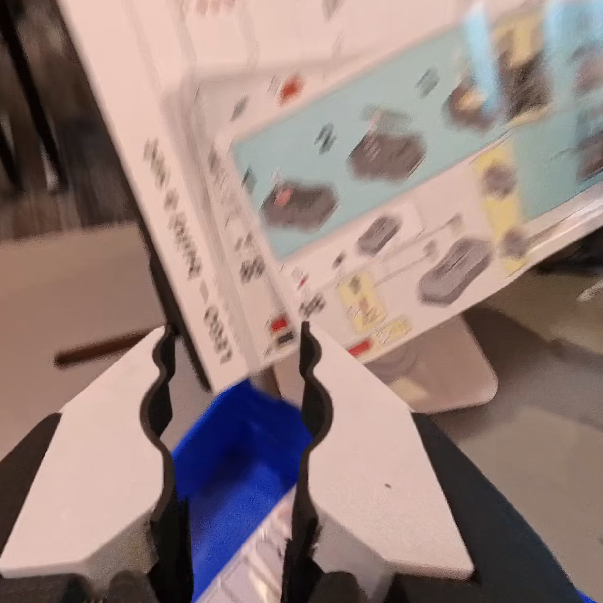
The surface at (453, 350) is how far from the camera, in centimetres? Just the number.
45.5
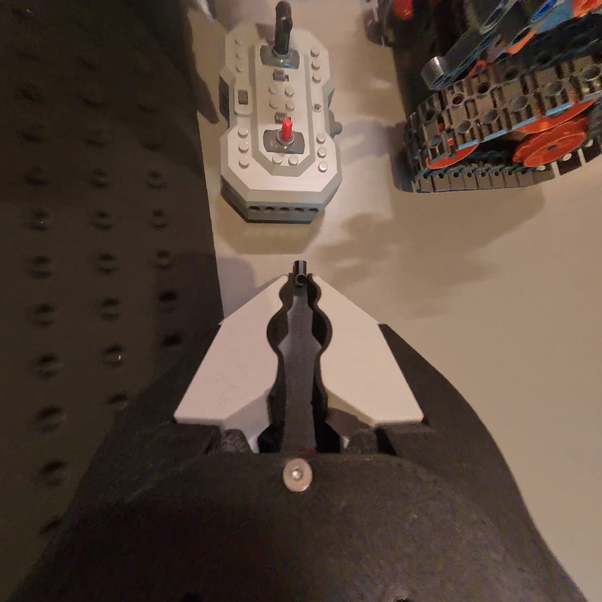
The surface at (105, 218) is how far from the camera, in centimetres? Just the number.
12.1
